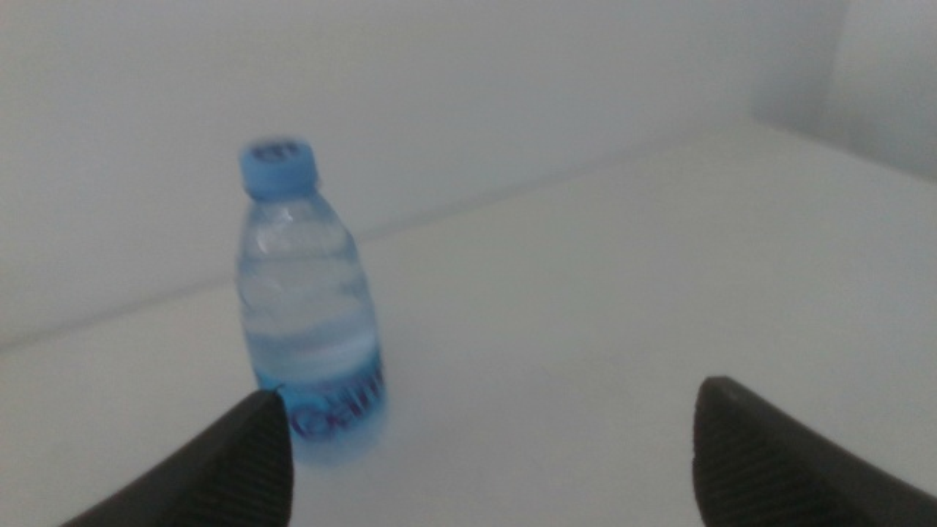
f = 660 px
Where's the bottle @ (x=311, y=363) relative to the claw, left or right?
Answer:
left
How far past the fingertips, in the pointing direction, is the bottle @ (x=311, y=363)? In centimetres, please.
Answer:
17.8
